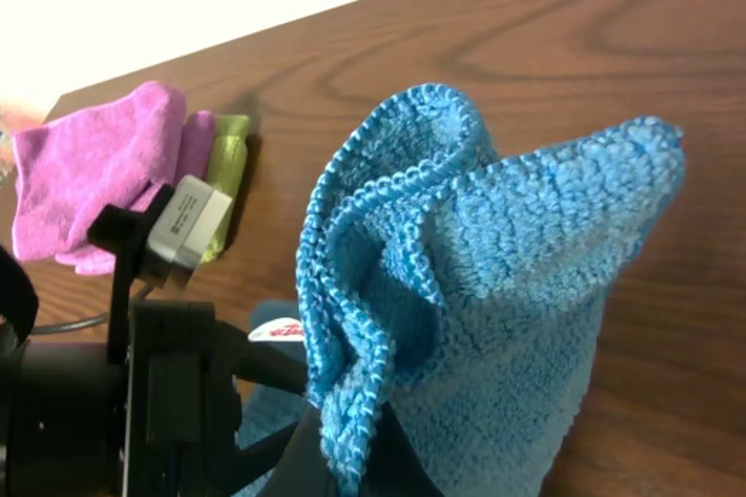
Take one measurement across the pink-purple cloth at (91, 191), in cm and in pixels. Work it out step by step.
Actual size ≈ 16.9 cm
Edges: (14, 221), (211, 145)
Apparent size = √((211 - 14)² + (221 - 145)²) = 211 px
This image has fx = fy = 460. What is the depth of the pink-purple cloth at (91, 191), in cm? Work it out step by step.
Depth = focal length × actual size / apparent size = 460 × 16.9 / 211 = 36.8 cm
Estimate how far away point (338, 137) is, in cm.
34.8
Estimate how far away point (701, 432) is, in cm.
16.4
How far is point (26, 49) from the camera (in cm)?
72.9
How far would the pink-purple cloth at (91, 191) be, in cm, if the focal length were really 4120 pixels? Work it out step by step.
Depth = focal length × actual size / apparent size = 4120 × 16.9 / 211 = 330.0 cm
